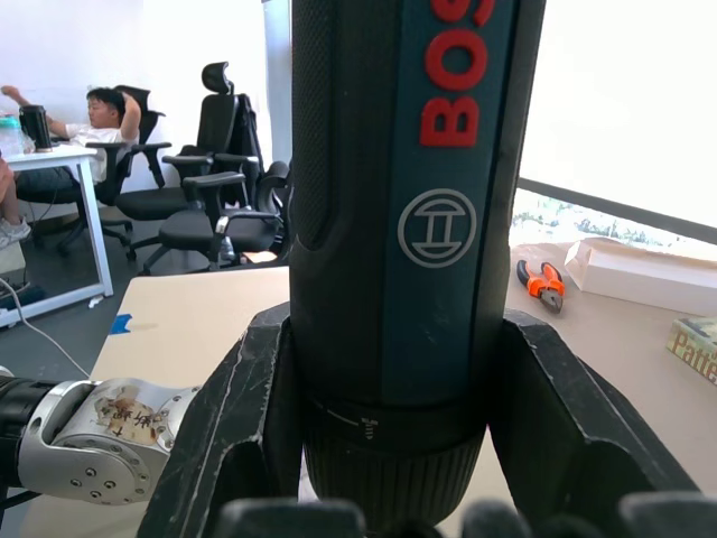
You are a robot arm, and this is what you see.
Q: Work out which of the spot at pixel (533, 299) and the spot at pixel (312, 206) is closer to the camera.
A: spot at pixel (312, 206)
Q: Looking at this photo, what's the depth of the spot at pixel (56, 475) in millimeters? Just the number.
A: 229
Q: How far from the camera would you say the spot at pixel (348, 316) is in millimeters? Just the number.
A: 67
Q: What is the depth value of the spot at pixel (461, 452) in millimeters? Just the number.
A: 79
